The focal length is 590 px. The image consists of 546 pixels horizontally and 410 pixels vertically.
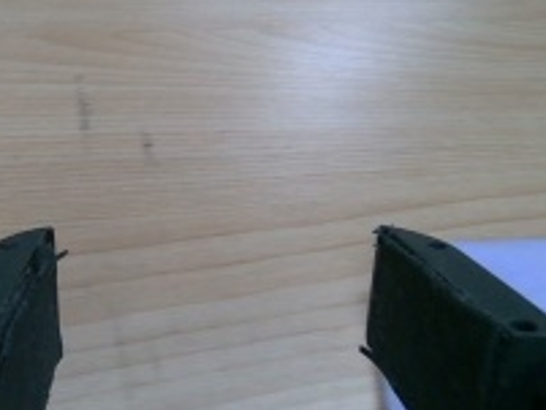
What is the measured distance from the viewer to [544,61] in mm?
300

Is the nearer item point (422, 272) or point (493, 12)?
point (422, 272)

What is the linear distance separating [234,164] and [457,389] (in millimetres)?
137

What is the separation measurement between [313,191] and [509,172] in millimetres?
81

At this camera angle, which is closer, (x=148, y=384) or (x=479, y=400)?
(x=479, y=400)

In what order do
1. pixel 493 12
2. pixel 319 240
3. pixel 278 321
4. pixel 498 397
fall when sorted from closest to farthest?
1. pixel 498 397
2. pixel 278 321
3. pixel 319 240
4. pixel 493 12

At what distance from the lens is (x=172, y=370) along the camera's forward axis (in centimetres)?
15.3

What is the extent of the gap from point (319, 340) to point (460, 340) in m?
0.093

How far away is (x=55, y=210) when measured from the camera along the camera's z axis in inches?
6.85

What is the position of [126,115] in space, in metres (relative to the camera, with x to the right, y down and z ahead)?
(-0.053, -0.032, 0.208)

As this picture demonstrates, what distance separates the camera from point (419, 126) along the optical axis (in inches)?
9.69

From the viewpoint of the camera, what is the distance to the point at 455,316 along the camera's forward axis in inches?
3.28

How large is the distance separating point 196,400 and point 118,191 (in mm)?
72

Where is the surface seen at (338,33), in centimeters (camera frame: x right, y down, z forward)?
(2.7, -7.5, 27.4)

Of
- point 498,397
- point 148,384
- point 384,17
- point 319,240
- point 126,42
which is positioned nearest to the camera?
point 498,397

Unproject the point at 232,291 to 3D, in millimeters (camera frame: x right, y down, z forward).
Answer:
(-12, 26, 174)

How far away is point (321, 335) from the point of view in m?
0.173

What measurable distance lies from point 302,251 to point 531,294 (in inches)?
2.77

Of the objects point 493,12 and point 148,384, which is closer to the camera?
point 148,384

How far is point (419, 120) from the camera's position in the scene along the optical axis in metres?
0.249

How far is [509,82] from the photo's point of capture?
0.925ft

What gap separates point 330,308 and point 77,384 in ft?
0.253

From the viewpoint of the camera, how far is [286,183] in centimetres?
20.7
